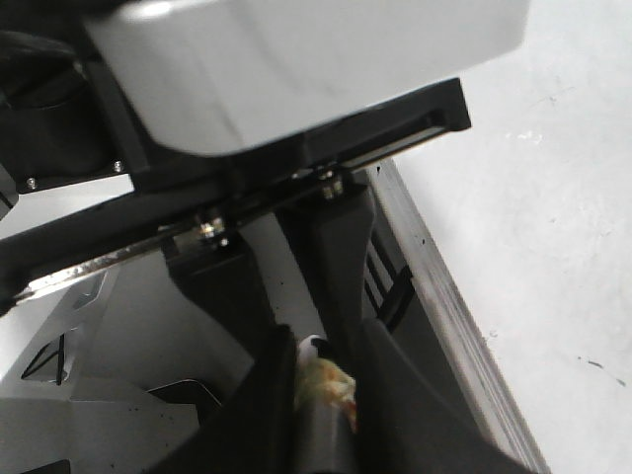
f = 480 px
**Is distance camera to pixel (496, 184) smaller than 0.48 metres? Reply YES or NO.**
YES

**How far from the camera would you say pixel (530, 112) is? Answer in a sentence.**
It's roughly 0.266 metres from the lens.

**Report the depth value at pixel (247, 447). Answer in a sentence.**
I'd estimate 0.066 metres.

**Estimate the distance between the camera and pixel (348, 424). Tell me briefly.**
0.077 metres, roughly.

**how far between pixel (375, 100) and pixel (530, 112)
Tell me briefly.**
Roughly 0.231 metres in a straight line.

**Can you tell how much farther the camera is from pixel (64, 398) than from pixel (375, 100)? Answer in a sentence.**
Pixel (64, 398) is 0.420 metres farther back.

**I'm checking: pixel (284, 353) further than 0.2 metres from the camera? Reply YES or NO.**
NO

